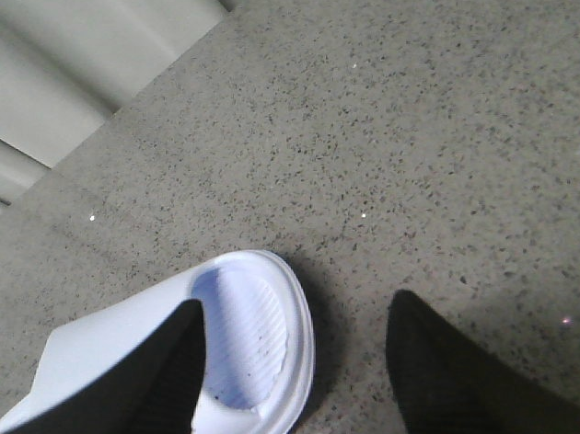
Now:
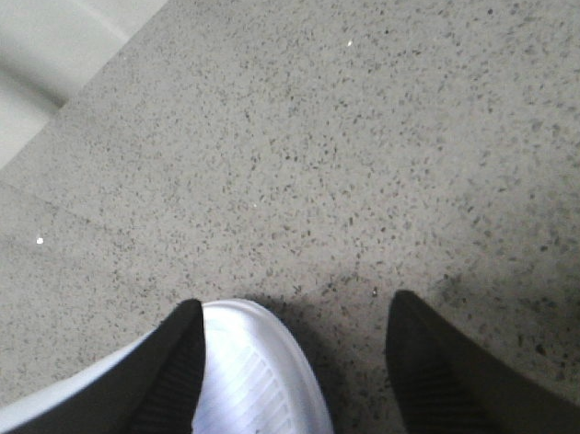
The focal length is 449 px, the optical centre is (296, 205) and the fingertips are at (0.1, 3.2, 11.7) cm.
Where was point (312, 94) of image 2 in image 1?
[322, 103]
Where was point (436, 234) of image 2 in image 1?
[402, 205]
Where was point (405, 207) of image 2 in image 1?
[382, 186]
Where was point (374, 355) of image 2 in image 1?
[349, 289]
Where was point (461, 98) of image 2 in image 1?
[431, 108]
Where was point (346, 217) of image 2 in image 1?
[339, 194]
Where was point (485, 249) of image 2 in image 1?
[434, 214]
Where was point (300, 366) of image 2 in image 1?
[298, 299]
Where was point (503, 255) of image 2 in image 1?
[446, 217]
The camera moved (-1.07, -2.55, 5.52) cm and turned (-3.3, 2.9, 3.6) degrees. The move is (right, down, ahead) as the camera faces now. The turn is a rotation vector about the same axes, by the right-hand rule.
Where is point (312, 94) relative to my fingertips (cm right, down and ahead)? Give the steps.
Match in image 1: (322, 103)
Lens distortion: small
With the camera's turn undone = (322, 103) rotated by (3.3, -2.9, -3.6) degrees = (292, 75)
Shift in x = 292 - 312 = -20 px
Pixels from centre = 292 - 296 = -4 px
Depth = (focal length * move right - pixels from centre * move ahead) / shift = (449 * (-1.07) - (-4) * 5.52) / (-20) = (-480.43 - (-22.08)) / (-20) = -458.35 / (-20) = 22.9 cm
Right of the camera = (x - centre x) * depth / focal length = (312 - 296) * 22.9 / 449 = 0.8 cm
Down from the camera = (y - centre y) * depth / focal length = (94 - 205) * 22.9 / 449 = -5.7 cm
From the fingertips = (right, down, depth) - fingertips = (0.8, -5.7, 22.9) - (0.1, 3.2, 11.7) = (0.7, -8.9, 11.2) cm
Between the fingers? no
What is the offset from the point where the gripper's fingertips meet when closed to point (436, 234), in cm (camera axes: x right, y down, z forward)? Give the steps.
Match in image 1: (402, 205)
Lens distortion: small
With the camera's turn undone = (402, 205) rotated by (3.3, -2.9, -3.6) degrees = (377, 173)
Shift in y = 173 - 234 = -61 px
Pixels from centre = 173 - 205 = -32 px
Depth = (focal length * move down - pixels from centre * move ahead) / shift = (449 * (-2.55) - (-32) * 5.52) / (-61) = (-1144.95 - (-176.64)) / (-61) = -968.31 / (-61) = 15.9 cm
Right of the camera = (x - centre x) * depth / focal length = (436 - 296) * 15.9 / 449 = 5.0 cm
Down from the camera = (y - centre y) * depth / focal length = (234 - 205) * 15.9 / 449 = 1.0 cm
From the fingertips = (right, down, depth) - fingertips = (5.0, 1.0, 15.9) - (0.1, 3.2, 11.7) = (4.9, -2.2, 4.2) cm
Between the fingers? no
